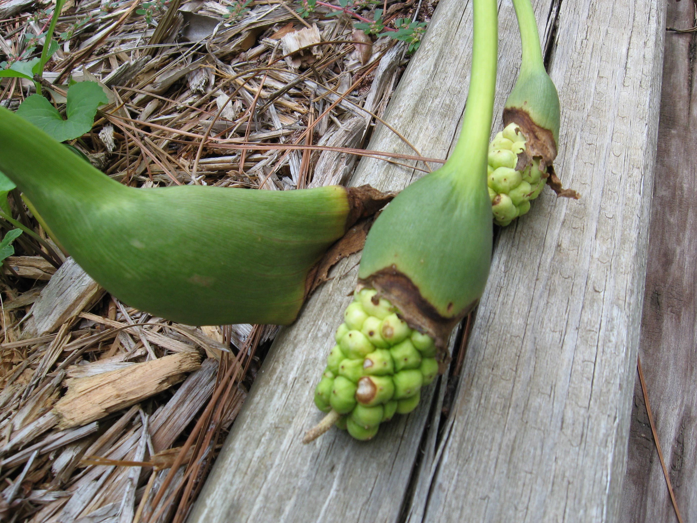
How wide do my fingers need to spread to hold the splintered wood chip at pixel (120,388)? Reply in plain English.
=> From the image, the width of the splintered wood chip at pixel (120,388) is estimated at 1.5 cm.
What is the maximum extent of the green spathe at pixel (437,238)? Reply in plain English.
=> The estimate for the length of the green spathe at pixel (437,238) is 5.2 cm.
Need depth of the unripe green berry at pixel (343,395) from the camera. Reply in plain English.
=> The camera sees the unripe green berry at pixel (343,395) at a depth of 14.8 cm.
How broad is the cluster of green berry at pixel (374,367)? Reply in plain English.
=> A gripper closing on the cluster of green berry at pixel (374,367) needs an opening of about 3.7 cm.
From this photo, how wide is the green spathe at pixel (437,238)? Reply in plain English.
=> A gripper closing on the green spathe at pixel (437,238) needs an opening of about 3.4 cm.
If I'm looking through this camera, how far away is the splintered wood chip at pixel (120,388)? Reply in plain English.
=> The scene depth at the splintered wood chip at pixel (120,388) is 21.9 cm.
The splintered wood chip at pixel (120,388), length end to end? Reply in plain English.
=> The true length of the splintered wood chip at pixel (120,388), not its pixel size, is 6.0 cm.
